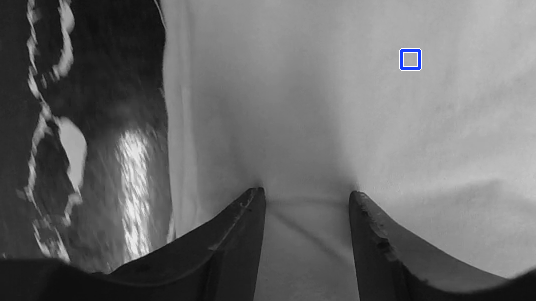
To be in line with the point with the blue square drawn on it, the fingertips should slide 39mm to the right.
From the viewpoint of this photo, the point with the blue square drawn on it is 147mm away.
